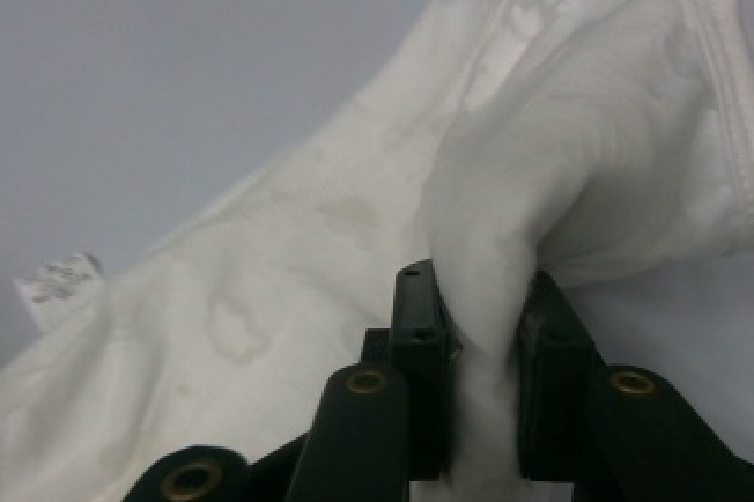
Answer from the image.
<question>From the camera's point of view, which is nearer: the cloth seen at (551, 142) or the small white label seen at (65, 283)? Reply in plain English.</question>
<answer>Measured from the camera, the closer of the cloth seen at (551, 142) and the small white label seen at (65, 283) is the cloth.</answer>
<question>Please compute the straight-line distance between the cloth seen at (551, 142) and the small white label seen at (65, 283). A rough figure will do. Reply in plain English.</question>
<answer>Taking depth into account, the cloth seen at (551, 142) and the small white label seen at (65, 283) are 15 centimeters apart.</answer>
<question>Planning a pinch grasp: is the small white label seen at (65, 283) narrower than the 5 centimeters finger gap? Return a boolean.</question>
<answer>true</answer>
